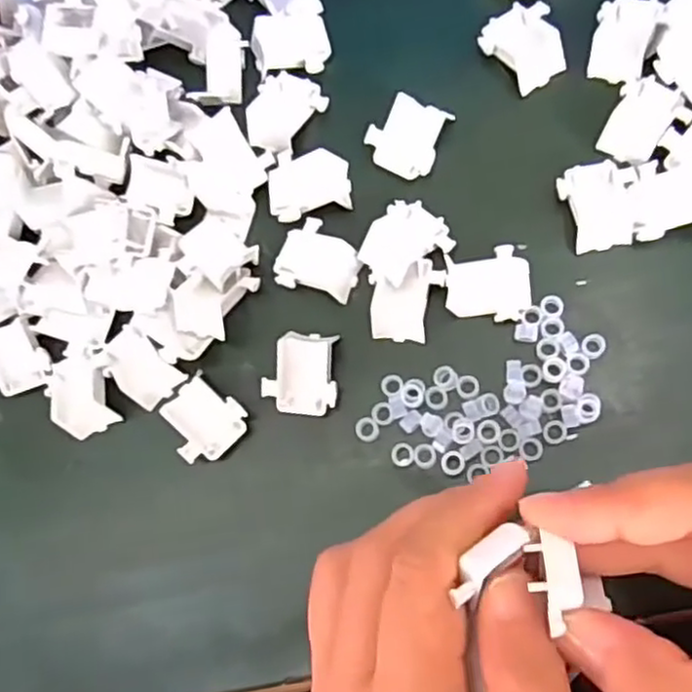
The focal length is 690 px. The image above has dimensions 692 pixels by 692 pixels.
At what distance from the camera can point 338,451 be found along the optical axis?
27.1 cm

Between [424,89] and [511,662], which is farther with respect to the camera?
[424,89]

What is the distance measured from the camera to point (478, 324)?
0.889 ft

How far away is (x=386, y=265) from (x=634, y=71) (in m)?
0.125

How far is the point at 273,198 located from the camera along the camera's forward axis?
29.8 centimetres

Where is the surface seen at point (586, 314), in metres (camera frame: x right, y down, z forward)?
(0.094, -0.012, 0.265)

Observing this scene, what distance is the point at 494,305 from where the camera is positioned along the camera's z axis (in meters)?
0.269

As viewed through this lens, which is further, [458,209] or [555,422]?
[458,209]

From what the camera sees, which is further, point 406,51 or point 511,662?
point 406,51

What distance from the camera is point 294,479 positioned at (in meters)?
0.273

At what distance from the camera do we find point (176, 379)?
11.74 inches

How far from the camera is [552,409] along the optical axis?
0.839 ft

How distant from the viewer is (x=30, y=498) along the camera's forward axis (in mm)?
297

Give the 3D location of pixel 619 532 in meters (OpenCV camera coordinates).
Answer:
(0.069, 0.047, 0.166)

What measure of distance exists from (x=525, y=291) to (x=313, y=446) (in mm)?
103

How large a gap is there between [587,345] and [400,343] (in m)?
0.073

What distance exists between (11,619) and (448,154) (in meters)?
0.259

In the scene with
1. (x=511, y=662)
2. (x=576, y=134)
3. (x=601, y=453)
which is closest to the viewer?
(x=511, y=662)

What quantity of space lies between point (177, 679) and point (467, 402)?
151 mm

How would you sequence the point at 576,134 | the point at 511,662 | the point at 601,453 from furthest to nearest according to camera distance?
the point at 576,134 > the point at 601,453 > the point at 511,662

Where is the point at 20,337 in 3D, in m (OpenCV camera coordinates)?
(-0.135, -0.002, 0.302)

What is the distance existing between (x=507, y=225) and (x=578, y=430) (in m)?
0.086

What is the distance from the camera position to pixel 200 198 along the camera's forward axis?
30.7 cm
